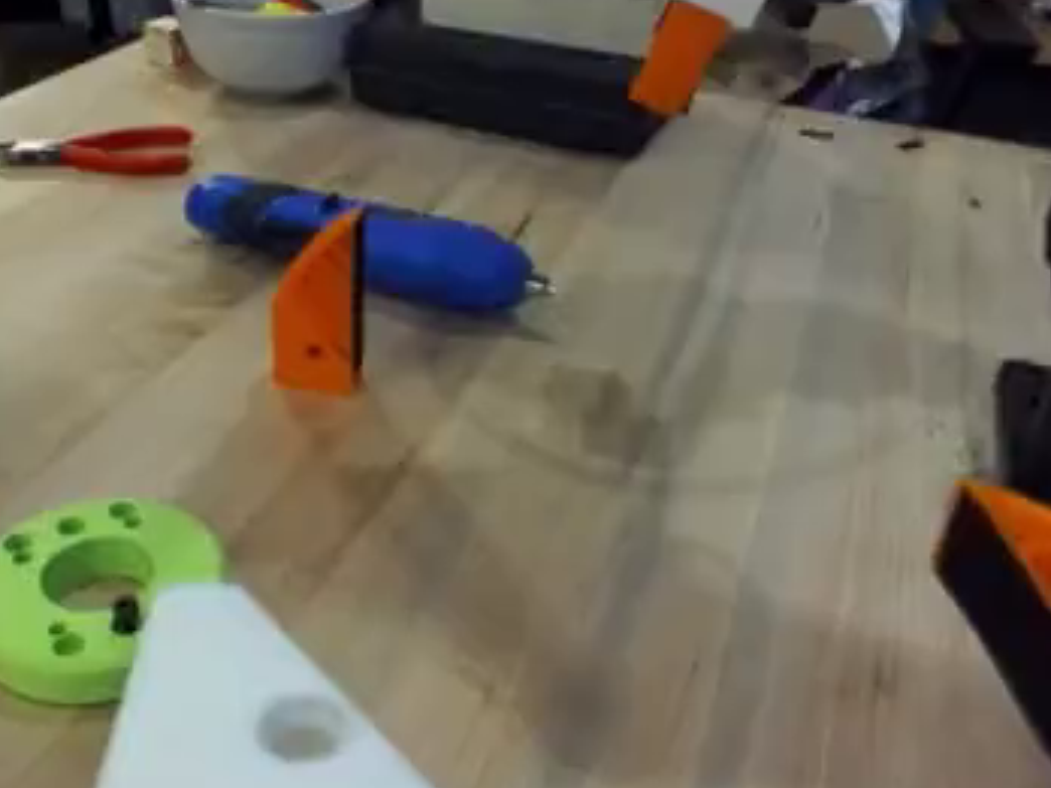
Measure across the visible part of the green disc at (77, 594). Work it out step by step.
Actual span ≈ 8.6 cm
Edge pixels: (1, 684), (156, 502)
Span in the image = √((156 − 1)² + (684 − 502)²) = 239 px
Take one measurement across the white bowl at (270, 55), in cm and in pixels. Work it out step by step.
Actual span ≈ 12.1 cm
Edge pixels: (182, 31), (348, 31)
Span in the image = 348 − 182 = 166 px
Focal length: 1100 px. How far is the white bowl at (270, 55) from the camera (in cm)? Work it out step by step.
Depth = focal length × actual span / span in the image = 1100 × 12.1 / 166 = 80.2 cm
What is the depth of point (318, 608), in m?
0.404
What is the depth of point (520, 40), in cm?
80.3
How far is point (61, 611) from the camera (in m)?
0.366
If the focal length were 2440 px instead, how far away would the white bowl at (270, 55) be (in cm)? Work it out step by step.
Depth = focal length × actual span / span in the image = 2440 × 12.1 / 166 = 177.9 cm
